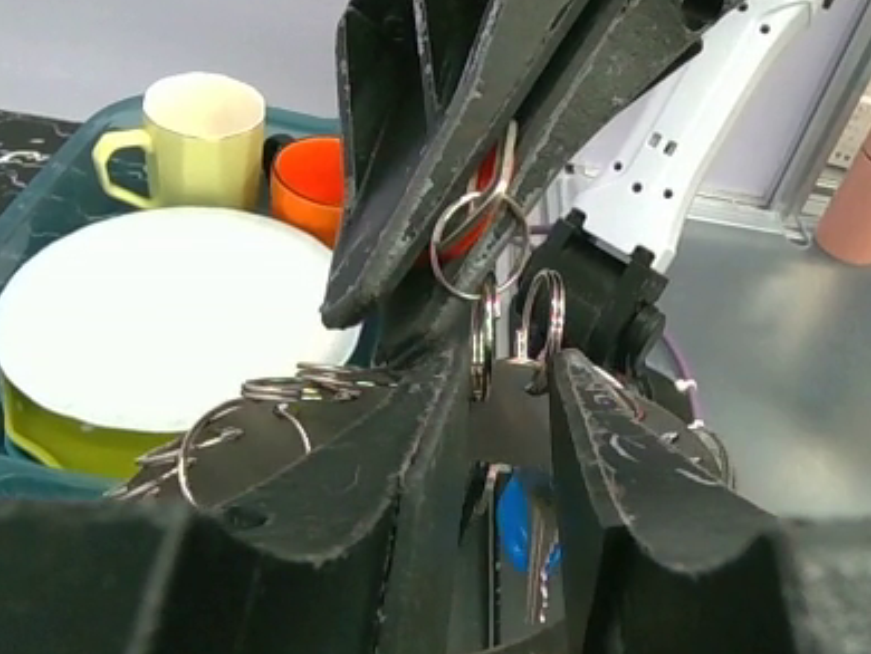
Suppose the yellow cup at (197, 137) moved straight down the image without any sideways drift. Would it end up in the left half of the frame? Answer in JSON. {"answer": "yes"}
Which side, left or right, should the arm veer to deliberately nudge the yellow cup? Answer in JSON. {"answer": "left"}
